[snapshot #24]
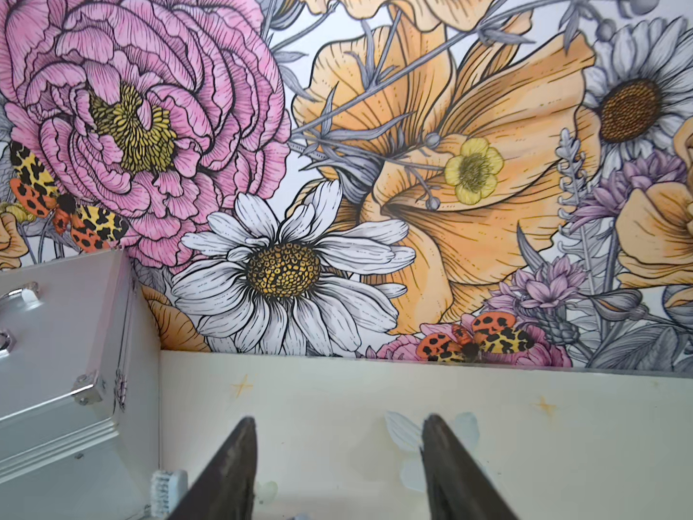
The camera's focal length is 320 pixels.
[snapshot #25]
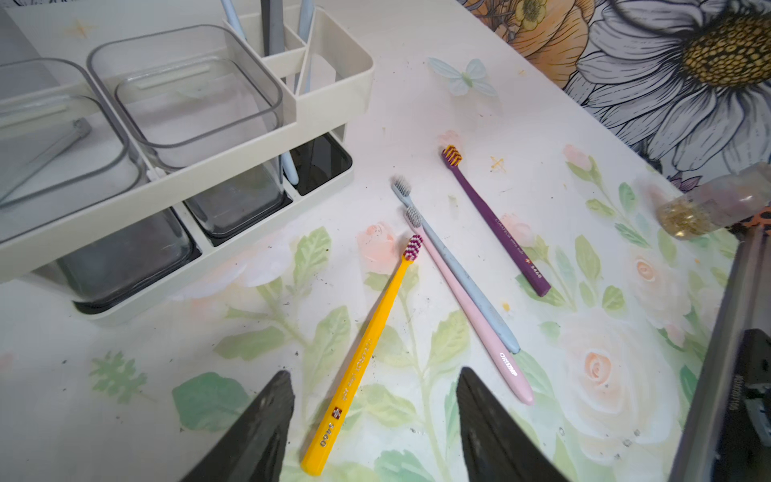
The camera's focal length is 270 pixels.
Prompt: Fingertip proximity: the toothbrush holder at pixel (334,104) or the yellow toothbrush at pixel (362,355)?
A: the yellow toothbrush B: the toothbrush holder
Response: A

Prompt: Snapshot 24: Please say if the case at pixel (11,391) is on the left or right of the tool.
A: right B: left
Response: B

